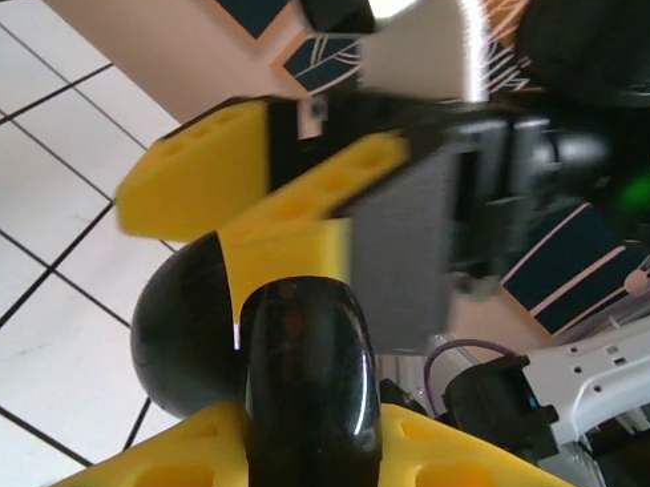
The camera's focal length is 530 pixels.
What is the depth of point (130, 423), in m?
0.319
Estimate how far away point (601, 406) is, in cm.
39.0
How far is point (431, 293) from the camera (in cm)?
13.9
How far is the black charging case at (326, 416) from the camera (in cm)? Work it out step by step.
True size ≈ 1.9 cm
Endpoints: (245, 420), (381, 414)
Size in the image = √((381 - 245)² + (420 - 414)²) = 136 px
Depth = focal length × true size / size in the image = 530 × 1.9 / 136 = 7.4 cm
